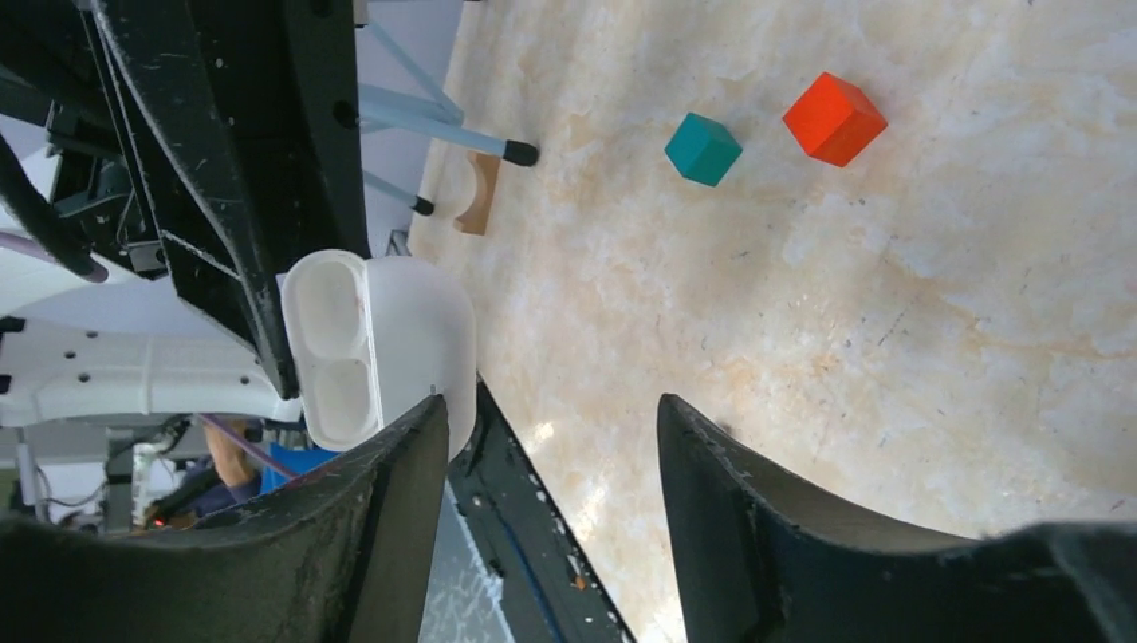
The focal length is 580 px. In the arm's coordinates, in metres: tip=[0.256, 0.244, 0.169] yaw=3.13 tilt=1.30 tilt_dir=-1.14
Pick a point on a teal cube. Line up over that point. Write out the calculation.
Teal cube: pixel (704, 150)
Where the gripper would land: (876, 416)
Error right in the image ≈ -0.060 m
Error up in the image ≈ 0.133 m
Image right, in the arm's axes = (cos(yaw), sin(yaw)) = (cos(3.13), sin(3.13)) = (-1.000, 0.012)
Image up, in the arm's axes = (-sin(yaw), cos(yaw)) = (-0.012, -1.000)
Move = error right × image right + error up × image up = -0.060 × (-1.000, 0.012) + 0.133 × (-0.012, -1.000) = (0.058, -0.134) m
Target = tip + move = (0.256, 0.244) + (0.058, -0.134) = (0.314, 0.110) m
Length of the move = √(0.058² + (-0.134)²) = 0.146 m
Lined up to begin with (within 0.02 m)? 0.146 ≥ 0.02, so no
